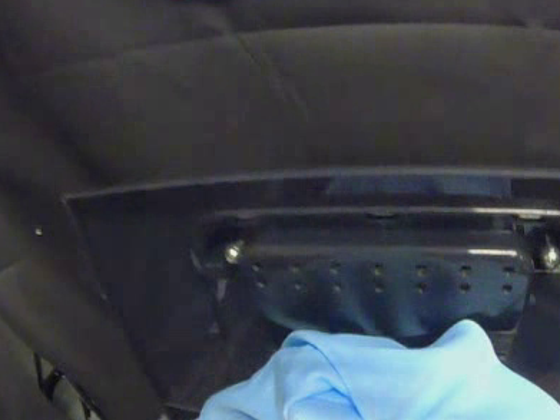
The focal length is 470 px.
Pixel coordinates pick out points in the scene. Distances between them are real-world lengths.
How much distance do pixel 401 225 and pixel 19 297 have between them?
2.812ft

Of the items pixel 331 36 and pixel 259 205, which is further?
pixel 331 36

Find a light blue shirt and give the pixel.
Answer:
(416, 404)

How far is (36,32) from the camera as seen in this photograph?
1.799 feet

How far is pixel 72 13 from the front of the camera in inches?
20.58

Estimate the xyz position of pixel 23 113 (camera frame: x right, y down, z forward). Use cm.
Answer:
(-38.8, -16.9, 61.9)

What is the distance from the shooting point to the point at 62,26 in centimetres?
53.6

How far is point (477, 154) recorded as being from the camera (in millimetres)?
476

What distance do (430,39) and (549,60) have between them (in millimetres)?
128

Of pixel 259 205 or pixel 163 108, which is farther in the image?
pixel 163 108

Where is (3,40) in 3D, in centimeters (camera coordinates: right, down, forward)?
(-41.8, -29.2, 56.8)

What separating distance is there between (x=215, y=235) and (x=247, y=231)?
0.065 ft

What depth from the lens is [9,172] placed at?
68.5 cm

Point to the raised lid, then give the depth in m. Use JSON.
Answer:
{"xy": [416, 268], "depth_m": 0.202}

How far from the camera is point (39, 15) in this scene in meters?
0.53

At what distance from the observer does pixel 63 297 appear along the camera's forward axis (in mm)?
835

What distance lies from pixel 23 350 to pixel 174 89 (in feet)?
2.54

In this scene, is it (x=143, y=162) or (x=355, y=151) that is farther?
(x=143, y=162)

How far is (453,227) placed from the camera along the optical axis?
0.657 feet
